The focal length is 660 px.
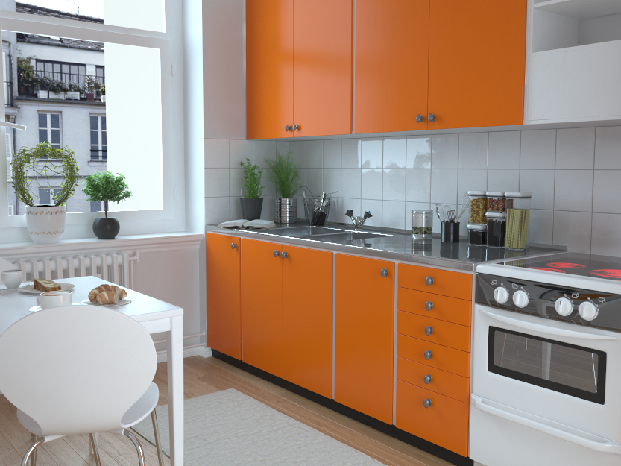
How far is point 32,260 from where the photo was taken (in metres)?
3.59

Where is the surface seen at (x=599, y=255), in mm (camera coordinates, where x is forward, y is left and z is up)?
(2811, -1236, -95)

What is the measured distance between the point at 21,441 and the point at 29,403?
1326 millimetres

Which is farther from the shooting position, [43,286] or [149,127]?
[149,127]

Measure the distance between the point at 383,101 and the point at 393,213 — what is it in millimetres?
750

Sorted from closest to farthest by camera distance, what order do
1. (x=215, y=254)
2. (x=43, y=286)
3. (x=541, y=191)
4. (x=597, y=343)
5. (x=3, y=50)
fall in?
(x=597, y=343)
(x=43, y=286)
(x=541, y=191)
(x=3, y=50)
(x=215, y=254)

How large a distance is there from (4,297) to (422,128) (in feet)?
6.39

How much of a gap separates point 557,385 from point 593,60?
1215 mm

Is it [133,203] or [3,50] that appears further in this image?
[133,203]

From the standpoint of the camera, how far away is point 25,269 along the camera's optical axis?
354 centimetres

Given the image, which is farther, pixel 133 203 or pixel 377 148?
pixel 133 203

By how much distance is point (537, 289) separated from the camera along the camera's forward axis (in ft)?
7.72

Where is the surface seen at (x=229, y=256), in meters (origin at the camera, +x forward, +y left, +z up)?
(4.03, 0.49, -0.14)

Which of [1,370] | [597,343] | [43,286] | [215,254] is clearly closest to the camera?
[1,370]

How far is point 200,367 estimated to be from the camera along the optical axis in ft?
13.5

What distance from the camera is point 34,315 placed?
175 cm

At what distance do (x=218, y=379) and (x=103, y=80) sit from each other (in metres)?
1.93

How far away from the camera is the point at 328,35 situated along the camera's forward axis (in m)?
3.65

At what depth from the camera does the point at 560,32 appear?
9.17 ft

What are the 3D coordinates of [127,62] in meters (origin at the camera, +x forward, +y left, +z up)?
(4.10, 1.13, 1.06)

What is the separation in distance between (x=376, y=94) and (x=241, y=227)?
119 centimetres

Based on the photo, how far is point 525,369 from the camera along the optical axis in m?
2.43

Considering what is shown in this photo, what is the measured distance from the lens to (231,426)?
10.3 ft
